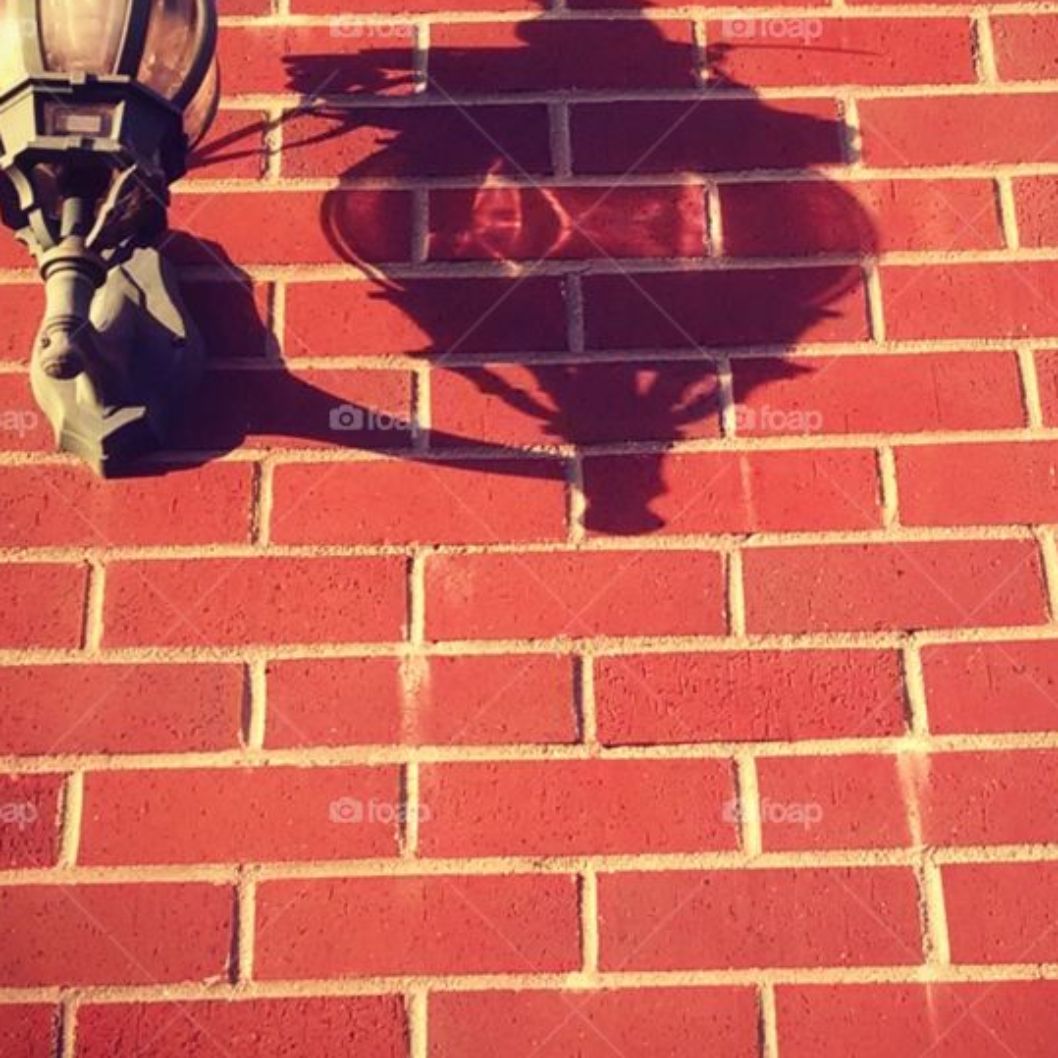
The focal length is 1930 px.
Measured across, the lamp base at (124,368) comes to 0.10 meters.
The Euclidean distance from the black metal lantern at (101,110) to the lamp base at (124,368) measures 0.18 meters.
